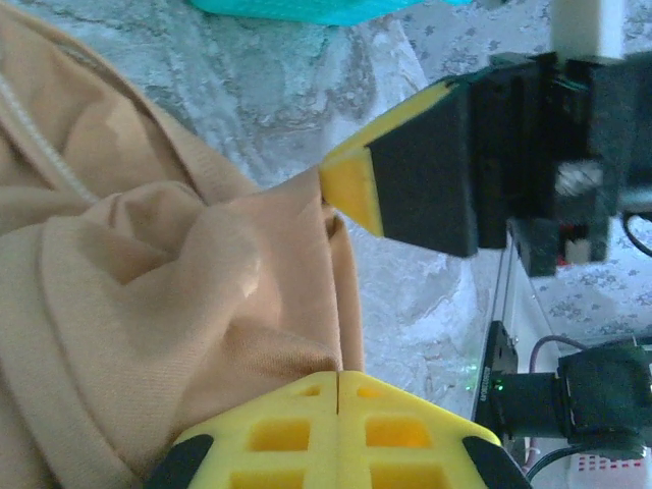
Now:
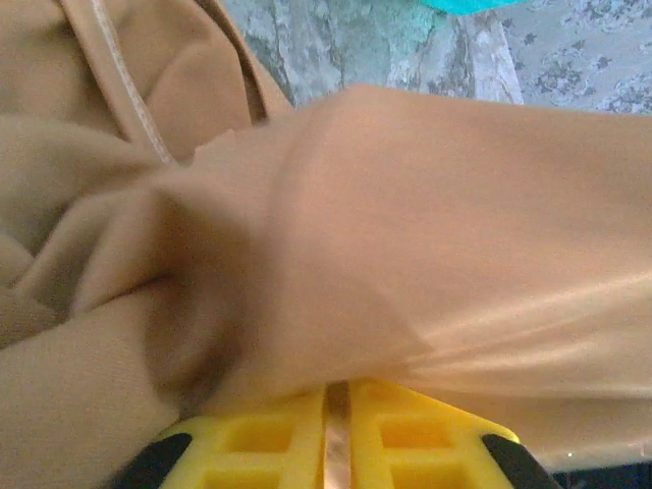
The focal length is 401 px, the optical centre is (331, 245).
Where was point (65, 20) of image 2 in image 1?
out of view
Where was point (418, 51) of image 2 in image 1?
[312, 65]
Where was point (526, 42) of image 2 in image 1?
[427, 33]
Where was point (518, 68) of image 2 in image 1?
[423, 58]
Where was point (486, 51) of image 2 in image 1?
[384, 50]
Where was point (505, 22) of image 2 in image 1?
[406, 17]
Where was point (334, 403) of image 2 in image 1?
moved
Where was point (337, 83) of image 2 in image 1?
[235, 108]
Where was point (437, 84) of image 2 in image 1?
[335, 89]
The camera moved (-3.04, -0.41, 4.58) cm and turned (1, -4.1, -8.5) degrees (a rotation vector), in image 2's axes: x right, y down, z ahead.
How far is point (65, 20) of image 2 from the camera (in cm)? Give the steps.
Match in image 1: out of view, so can't triangulate
Depth by eye ≈ 9.1 cm
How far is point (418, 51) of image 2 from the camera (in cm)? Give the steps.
Match in image 1: (312, 65)
Lens distortion: small
With the camera's turn undone = (312, 65) rotated by (-1, 4.1, 8.5) degrees = (367, 74)
Disparity in x = 367 − 418 = -51 px
Pixels from centre = 367 − 331 = 36 px
Depth = (focal length × move right − pixels from centre × move ahead) ÷ disparity = (401 × (-3.04) − 36 × 4.58) ÷ (-51) = (-1219.04 − 164.88) ÷ (-51) = -1383.92 ÷ (-51) = 27.1 cm
